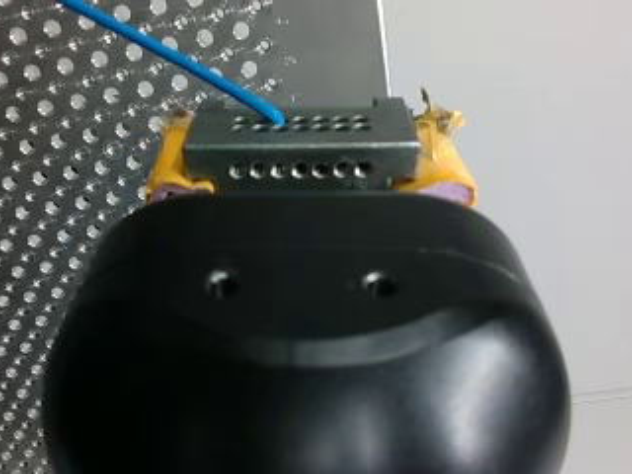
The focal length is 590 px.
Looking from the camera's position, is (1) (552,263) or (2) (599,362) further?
(2) (599,362)

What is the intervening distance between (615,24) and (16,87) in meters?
0.33

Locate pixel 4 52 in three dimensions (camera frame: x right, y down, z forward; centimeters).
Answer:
(-17.3, -10.3, 32.2)

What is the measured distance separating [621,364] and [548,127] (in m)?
0.19

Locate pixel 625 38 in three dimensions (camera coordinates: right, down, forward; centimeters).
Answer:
(16.7, -10.8, 33.4)

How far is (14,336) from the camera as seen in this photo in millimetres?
414

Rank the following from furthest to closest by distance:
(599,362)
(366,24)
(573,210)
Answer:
(599,362) > (573,210) > (366,24)

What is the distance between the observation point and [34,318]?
406 millimetres

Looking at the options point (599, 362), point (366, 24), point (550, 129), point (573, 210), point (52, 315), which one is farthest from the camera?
point (599, 362)

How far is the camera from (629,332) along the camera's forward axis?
0.42 m

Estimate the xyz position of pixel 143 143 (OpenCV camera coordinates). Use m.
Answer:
(-0.103, -0.056, 0.349)

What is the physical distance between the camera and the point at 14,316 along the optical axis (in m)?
0.41

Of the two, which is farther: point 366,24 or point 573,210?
point 573,210

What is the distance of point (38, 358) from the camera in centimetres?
42.3

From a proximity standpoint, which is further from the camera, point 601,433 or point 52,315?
point 601,433

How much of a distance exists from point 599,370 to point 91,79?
1.289 ft

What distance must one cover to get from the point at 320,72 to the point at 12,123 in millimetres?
183

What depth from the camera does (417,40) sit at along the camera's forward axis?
0.33 meters

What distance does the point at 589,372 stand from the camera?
17.31 inches

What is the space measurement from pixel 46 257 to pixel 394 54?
0.834 ft

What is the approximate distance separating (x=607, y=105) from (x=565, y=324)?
15.3 centimetres

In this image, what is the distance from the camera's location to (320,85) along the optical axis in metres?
0.33

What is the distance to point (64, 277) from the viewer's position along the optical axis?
1.281 feet
